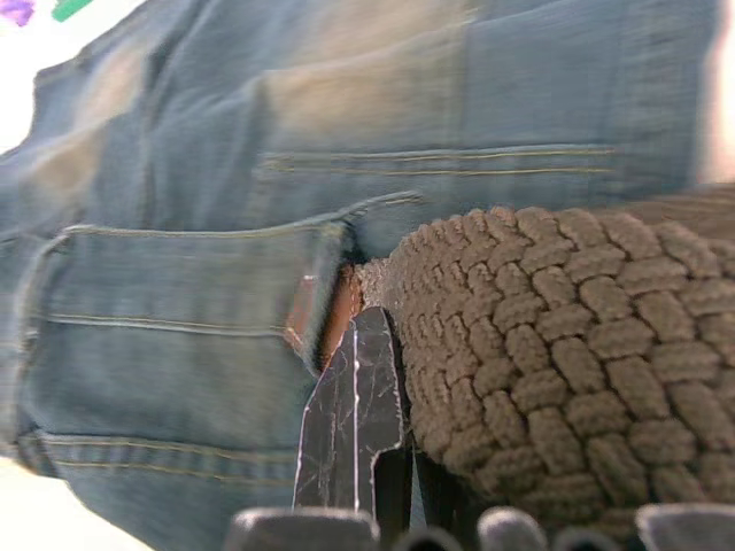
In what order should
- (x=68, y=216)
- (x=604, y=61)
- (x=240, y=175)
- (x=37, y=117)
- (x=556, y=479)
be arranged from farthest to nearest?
(x=37, y=117) > (x=68, y=216) > (x=240, y=175) > (x=604, y=61) > (x=556, y=479)

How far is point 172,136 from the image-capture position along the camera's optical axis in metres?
0.25

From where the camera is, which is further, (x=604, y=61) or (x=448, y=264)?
(x=604, y=61)

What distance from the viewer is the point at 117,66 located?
1.153 feet

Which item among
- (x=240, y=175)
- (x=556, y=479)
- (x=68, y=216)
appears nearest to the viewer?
(x=556, y=479)

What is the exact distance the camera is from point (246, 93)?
0.23 m

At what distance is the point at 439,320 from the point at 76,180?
331 mm

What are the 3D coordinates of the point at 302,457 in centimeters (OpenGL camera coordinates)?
(-1.0, -2.7, -6.6)

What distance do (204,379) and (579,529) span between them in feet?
0.47

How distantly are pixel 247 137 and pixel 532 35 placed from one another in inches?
5.17

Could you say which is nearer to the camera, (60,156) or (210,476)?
(210,476)

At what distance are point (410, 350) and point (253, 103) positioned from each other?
19.0cm

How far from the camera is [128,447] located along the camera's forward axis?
0.586 feet

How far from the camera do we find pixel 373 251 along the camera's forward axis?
0.16 meters

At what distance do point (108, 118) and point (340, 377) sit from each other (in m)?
0.33

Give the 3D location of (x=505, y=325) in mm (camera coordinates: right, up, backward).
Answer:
(19, -7, -61)

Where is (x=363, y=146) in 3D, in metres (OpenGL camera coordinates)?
(-0.002, 0.051, -0.178)

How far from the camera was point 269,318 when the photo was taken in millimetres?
164

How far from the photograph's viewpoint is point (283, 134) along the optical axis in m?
0.20

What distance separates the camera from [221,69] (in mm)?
249

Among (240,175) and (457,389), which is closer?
(457,389)

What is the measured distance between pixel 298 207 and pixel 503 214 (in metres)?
0.12

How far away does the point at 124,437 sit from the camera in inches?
7.14
